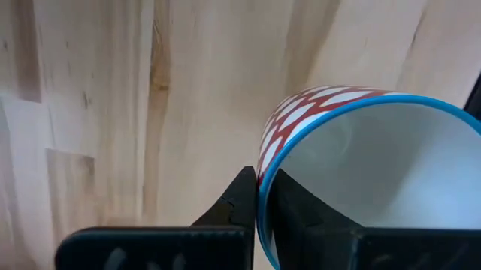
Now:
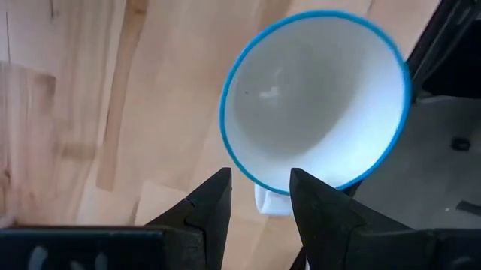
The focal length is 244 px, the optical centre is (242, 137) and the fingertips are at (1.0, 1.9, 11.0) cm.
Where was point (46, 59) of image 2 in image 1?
[84, 143]
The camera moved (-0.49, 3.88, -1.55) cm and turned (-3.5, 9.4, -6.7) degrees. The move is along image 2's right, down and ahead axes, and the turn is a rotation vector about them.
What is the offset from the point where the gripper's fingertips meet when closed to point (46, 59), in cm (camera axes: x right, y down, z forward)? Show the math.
In image 1: (84, 143)
Lens distortion: small
Without the rotation = (84, 143) rotated by (3.5, -9.4, 6.7) degrees = (21, 104)
Shift in y = 104 - 59 = 45 px
Pixels from centre = 104 - 137 = -33 px
Depth = (focal length * move down - pixels from centre * move ahead) / shift = (244 * 3.88 - (-33) * (-1.55)) / 45 = (946.72 - 51.15) / 45 = 895.57 / 45 = 19.9 cm
Right of the camera ≈ -16.2 cm
Down from the camera ≈ -6.4 cm
From the fingertips = (right, down, depth) - fingertips = (-16.2, -6.4, 19.9) - (1.0, 1.9, 11.0) = (-17.2, -8.3, 8.9) cm
Between the fingers? no
